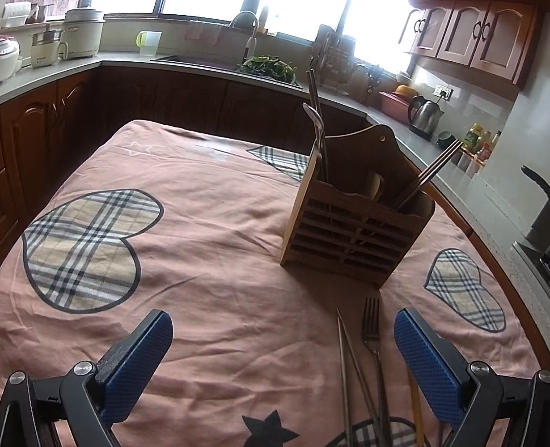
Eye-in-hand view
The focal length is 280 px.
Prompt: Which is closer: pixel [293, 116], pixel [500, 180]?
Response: Pixel [500, 180].

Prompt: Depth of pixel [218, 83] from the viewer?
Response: 1188 mm.

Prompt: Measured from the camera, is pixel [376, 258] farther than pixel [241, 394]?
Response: Yes.

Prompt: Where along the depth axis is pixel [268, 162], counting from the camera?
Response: 548 mm.

